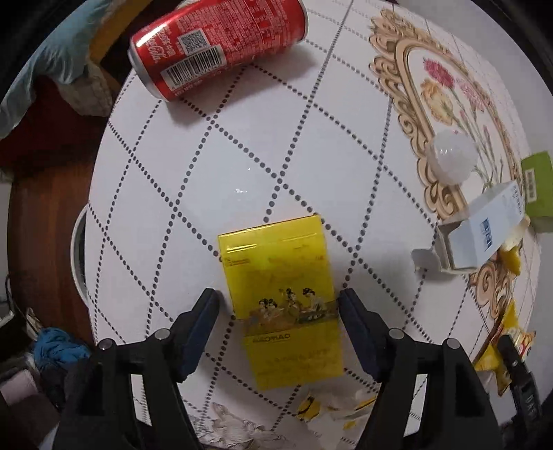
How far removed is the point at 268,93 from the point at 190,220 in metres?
0.088

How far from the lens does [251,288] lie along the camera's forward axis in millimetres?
106

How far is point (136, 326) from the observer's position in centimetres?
10.5

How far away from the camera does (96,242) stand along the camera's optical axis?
0.108 meters

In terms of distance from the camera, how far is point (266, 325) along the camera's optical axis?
4.14 inches

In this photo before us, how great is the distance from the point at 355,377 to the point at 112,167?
21.6cm

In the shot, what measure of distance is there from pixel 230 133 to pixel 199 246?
6.7 cm

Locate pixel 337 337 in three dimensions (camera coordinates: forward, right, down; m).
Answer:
(0.105, 0.033, 0.057)

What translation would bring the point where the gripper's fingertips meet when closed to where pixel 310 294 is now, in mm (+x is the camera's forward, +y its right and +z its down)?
(-25, 17, -4)

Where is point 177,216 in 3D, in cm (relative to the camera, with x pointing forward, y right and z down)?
(10.9, -5.7, -1.0)

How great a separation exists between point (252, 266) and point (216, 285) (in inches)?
0.90

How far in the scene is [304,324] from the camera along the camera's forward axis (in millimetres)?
105

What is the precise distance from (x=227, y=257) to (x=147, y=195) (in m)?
0.064

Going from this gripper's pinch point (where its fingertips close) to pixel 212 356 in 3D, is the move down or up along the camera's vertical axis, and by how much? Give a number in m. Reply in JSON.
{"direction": "down", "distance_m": 0.039}

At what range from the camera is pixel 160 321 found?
0.345 feet

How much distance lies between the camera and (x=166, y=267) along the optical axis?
0.106m

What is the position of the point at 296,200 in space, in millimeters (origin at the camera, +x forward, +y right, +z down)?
(108, 9, -17)

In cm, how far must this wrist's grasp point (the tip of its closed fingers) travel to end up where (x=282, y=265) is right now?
3.1

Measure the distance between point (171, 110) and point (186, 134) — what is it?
27 millimetres

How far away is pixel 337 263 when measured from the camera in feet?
0.355

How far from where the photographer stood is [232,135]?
0.110 m

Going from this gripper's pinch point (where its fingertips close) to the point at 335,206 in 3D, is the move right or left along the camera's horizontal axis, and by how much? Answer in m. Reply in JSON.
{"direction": "right", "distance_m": 0.030}
